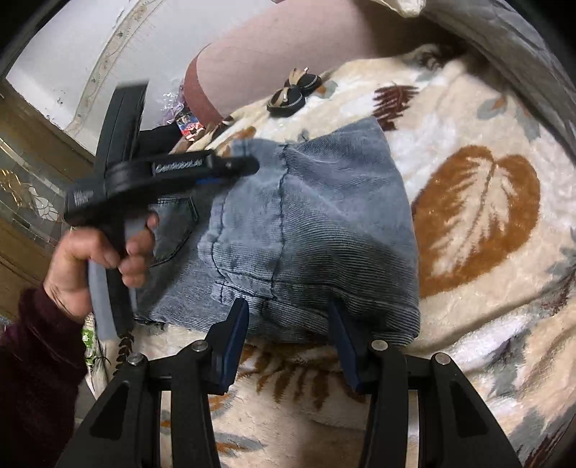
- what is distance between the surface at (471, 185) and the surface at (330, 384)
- about 175 mm
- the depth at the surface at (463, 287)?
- about 103 mm
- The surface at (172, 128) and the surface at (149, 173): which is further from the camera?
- the surface at (172, 128)
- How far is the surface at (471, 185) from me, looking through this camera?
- about 123 mm
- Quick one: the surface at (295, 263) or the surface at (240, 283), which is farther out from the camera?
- the surface at (240, 283)
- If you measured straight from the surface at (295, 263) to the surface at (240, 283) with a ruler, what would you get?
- about 47 mm
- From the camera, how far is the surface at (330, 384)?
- about 108 mm
